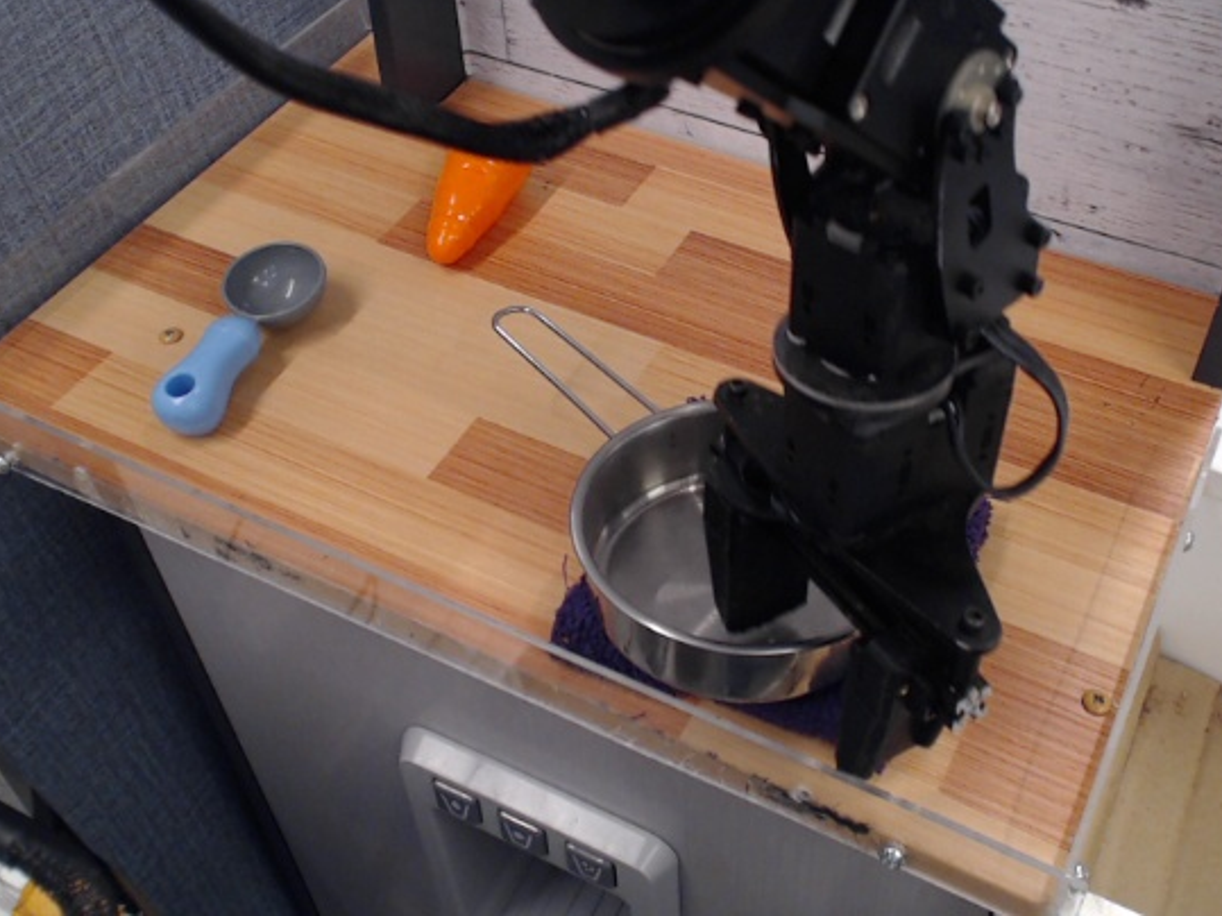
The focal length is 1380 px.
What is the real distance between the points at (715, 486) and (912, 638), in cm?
6.9
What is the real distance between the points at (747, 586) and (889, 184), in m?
0.130
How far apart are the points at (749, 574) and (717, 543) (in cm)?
1.3
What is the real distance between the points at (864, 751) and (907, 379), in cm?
9.7
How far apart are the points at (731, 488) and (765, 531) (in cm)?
1.8
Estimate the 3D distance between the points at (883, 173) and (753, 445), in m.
0.082
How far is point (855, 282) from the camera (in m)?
0.275
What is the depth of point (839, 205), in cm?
27.7
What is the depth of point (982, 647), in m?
0.291
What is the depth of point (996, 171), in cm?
25.9
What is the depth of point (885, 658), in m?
0.306
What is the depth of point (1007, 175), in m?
0.263
